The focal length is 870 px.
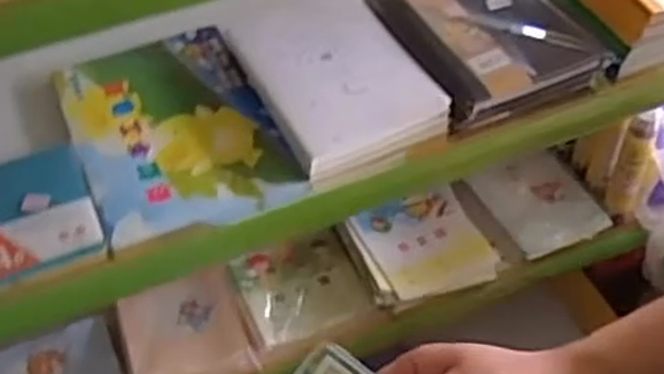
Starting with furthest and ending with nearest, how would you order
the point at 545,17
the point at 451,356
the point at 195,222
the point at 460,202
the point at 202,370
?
the point at 460,202
the point at 202,370
the point at 545,17
the point at 195,222
the point at 451,356

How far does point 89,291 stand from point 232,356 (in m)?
0.266

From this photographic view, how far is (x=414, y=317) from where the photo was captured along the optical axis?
1.047m

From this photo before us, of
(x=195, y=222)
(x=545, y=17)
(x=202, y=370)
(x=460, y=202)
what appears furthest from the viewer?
(x=460, y=202)

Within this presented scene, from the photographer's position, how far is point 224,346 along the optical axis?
39.02 inches

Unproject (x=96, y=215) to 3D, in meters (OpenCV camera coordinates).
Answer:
(-0.209, 0.025, 0.770)

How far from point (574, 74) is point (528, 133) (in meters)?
0.073

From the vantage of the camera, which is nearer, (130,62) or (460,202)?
(130,62)

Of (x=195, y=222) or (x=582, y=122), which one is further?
(x=582, y=122)

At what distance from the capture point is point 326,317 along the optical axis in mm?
1030

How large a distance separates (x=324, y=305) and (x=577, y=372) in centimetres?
64.6

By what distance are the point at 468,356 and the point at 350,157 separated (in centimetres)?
38.0

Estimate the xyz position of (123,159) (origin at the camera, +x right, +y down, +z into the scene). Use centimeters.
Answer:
(-19.7, -2.6, 82.0)

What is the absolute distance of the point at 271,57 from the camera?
863 millimetres

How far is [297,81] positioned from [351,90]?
5.3cm

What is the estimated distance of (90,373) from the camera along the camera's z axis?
972 millimetres

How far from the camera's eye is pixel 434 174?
85.6 centimetres

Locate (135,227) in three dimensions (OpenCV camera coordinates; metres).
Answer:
(-0.171, 0.035, 0.760)

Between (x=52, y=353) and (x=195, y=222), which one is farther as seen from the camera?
(x=52, y=353)

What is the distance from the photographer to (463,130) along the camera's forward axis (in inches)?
32.80

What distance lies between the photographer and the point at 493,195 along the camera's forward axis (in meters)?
1.147

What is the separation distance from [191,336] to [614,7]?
57.2 cm

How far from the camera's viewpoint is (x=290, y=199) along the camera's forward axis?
791 millimetres
